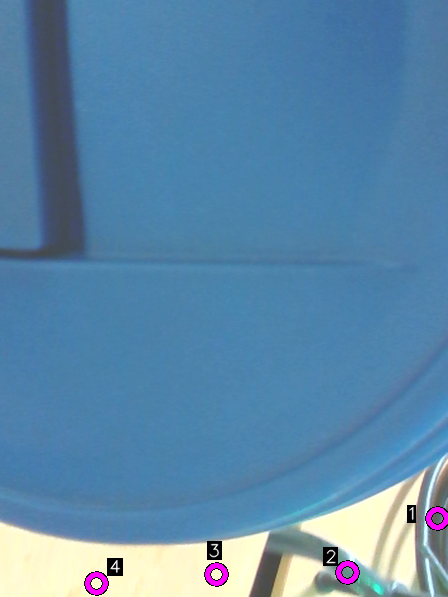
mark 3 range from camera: 35.9 cm
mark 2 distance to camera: 49.0 cm
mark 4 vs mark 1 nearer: mark 4
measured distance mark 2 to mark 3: 16.1 cm
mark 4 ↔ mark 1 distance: 35.0 cm
